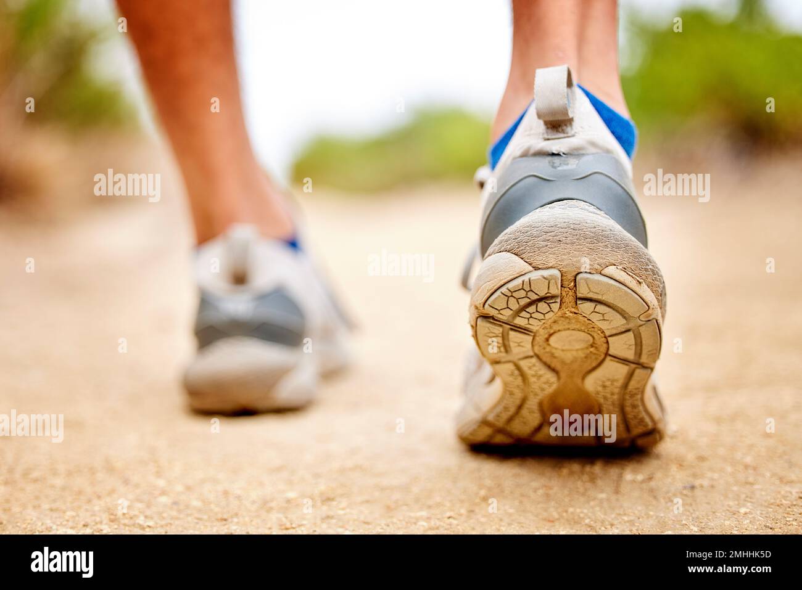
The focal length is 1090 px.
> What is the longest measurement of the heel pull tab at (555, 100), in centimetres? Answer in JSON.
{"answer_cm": 3.2}
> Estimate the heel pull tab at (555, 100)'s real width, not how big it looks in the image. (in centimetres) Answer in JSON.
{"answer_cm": 1.8}
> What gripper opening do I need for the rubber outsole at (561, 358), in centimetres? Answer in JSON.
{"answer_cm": 8.1}
